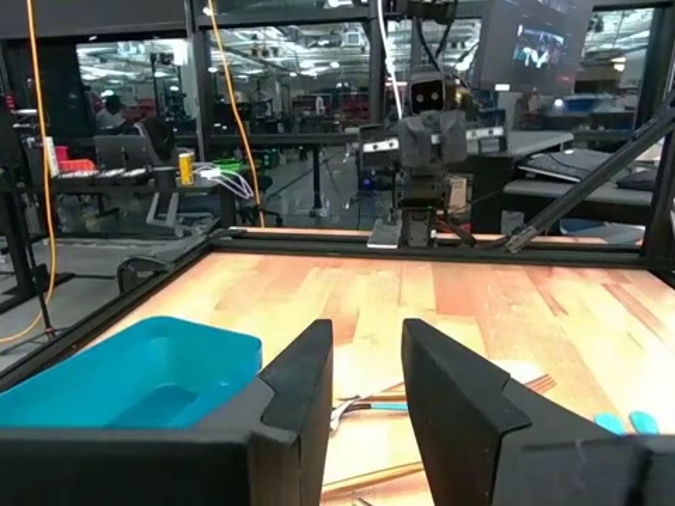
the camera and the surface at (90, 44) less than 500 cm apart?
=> Yep.
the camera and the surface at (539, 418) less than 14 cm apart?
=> Yep.
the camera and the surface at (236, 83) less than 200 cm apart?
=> Nope.
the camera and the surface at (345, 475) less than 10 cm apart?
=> Nope.
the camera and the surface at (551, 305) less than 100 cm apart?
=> Yep.
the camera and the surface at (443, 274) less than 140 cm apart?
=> Yep.
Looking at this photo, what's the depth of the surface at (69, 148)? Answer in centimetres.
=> About 281.0 cm.
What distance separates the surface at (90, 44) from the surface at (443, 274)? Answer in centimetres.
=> About 380.2 cm.
